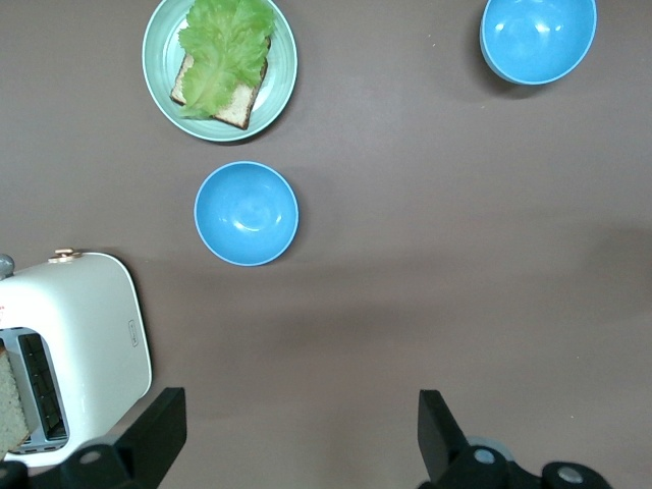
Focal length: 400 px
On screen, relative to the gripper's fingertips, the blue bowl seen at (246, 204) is higher.
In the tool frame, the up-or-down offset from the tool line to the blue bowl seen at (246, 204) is 9.0cm up.
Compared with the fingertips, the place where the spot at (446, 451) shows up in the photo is lower.
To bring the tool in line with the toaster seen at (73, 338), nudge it left.
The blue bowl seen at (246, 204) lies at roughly 54.9cm from the camera.
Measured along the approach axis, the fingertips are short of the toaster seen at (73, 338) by 26.5cm.
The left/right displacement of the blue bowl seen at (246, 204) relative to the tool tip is 10.6cm to the left.
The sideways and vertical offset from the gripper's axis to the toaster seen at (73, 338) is 27.3cm to the left and 6.1cm down.
